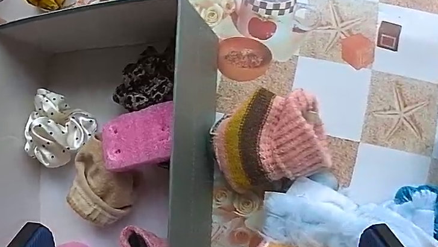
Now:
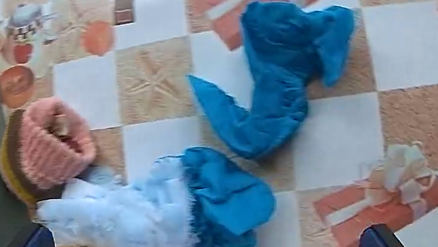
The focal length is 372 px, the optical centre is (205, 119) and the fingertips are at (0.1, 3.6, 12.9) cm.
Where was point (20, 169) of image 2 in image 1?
[254, 151]
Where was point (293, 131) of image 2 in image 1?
out of view
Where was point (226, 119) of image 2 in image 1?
out of view
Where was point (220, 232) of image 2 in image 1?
out of view
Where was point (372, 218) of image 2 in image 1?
out of view
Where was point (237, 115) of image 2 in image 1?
out of view
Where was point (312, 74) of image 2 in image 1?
out of view
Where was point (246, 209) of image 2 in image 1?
out of view
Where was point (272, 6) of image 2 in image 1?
out of view
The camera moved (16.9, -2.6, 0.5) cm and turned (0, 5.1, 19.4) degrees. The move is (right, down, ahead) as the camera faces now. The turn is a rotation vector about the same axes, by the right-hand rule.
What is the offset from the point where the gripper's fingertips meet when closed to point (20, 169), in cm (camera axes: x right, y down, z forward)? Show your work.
In image 1: (254, 151)
Lens distortion: too large to triangulate
Depth ≈ 27.4 cm
Right of the camera ≈ -15.0 cm
Down from the camera ≈ 4.0 cm
Offset = (right, down, depth) − fingertips = (-15.0, 4.0, 27.4) − (0.1, 3.6, 12.9) = (-15.1, 0.4, 14.5) cm
Between the fingers? no
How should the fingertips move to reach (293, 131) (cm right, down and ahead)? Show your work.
In image 1: out of view, so can't triangulate
Depth ≈ 23.9 cm
Right of the camera = (x − centre x) × depth ÷ focal length = (293 − 205) × 23.9 ÷ 372 = 5.7 cm
Down from the camera = (y − centre y) × depth ÷ focal length = (131 − 119) × 23.9 ÷ 372 = 0.8 cm
Offset = (right, down, depth) − fingertips = (5.7, 0.8, 23.9) − (0.1, 3.6, 12.9) = (5.6, -2.8, 11.0) cm
Between the fingers? no
